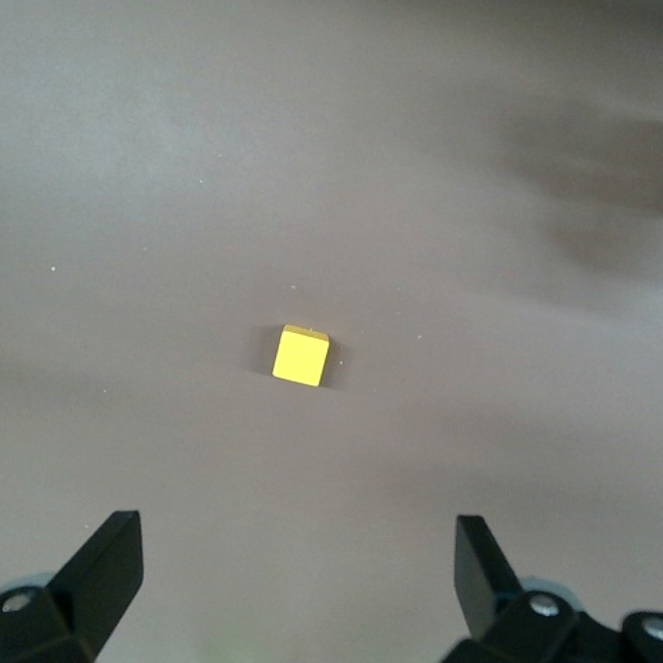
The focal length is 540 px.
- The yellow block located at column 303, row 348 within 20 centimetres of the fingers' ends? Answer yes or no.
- No
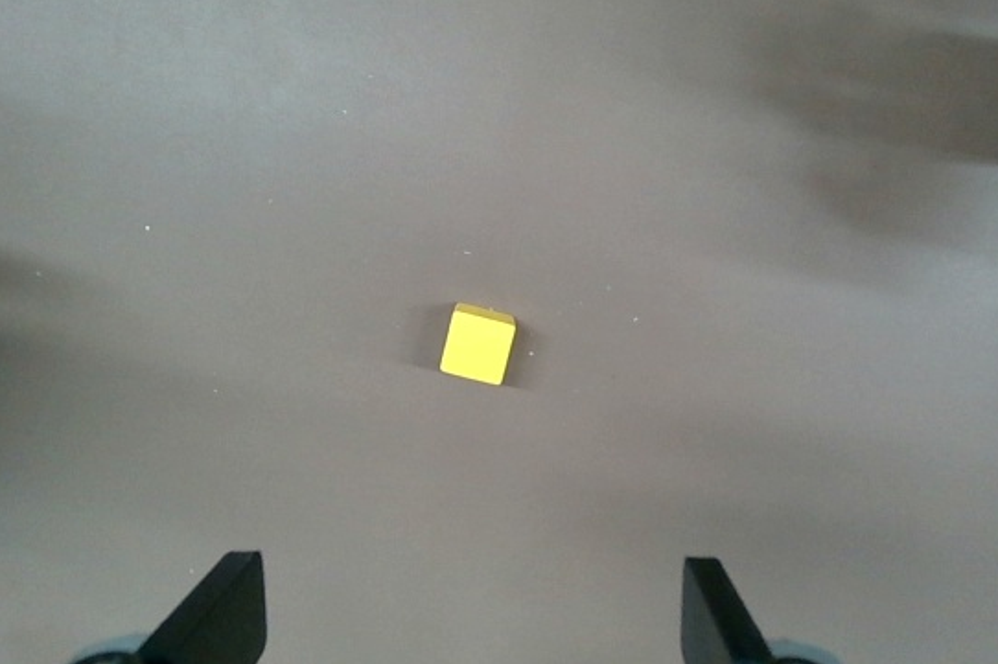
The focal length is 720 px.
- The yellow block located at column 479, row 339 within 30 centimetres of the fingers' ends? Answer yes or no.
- No
